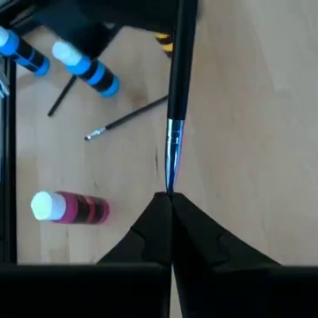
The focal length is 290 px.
Of pixel <142, 112> and the paintbrush @ <174, 105>, the more distant from the viewpoint is pixel <142, 112>.
Of pixel <96, 146> and pixel <252, 137>, the more distant from the viewpoint is pixel <96, 146>.
Of pixel <303, 158> and pixel <126, 164>, the more distant from the viewpoint is pixel <126, 164>.
The vector from the paintbrush @ <174, 105> to pixel <252, 137> has a length of 9.3 inches.
